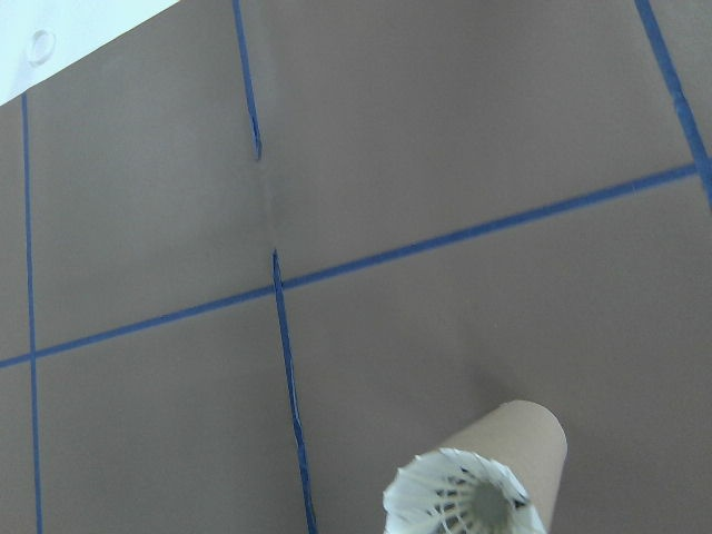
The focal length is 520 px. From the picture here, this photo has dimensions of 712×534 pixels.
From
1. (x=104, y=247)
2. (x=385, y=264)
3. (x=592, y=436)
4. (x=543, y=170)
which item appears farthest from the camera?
(x=104, y=247)

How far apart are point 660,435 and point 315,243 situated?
0.353 metres

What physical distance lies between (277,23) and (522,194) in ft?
1.175

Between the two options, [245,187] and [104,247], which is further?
[104,247]

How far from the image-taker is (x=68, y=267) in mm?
709

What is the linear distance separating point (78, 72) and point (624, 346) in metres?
0.787

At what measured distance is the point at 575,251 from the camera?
0.446 m

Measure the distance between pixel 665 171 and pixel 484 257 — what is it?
16.0cm

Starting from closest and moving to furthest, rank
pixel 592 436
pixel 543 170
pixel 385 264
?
pixel 592 436
pixel 543 170
pixel 385 264

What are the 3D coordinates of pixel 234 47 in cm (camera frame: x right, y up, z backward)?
(-14.9, 28.0, -63.7)

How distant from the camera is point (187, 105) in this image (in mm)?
657

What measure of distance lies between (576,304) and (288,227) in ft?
0.981

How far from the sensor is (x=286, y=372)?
21.46 inches

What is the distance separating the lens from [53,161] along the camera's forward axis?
29.61 inches

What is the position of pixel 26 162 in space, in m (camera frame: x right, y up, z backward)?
(-0.493, 0.171, -0.780)

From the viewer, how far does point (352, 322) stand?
0.523 meters

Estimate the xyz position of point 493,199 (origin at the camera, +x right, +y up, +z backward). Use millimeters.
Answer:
(126, 71, -481)

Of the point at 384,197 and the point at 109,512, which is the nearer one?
the point at 384,197

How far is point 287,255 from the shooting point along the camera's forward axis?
0.565m

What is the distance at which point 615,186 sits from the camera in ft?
1.444

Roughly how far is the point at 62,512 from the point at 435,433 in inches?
19.49

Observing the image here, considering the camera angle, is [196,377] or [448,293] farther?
[196,377]

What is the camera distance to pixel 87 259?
2.280ft
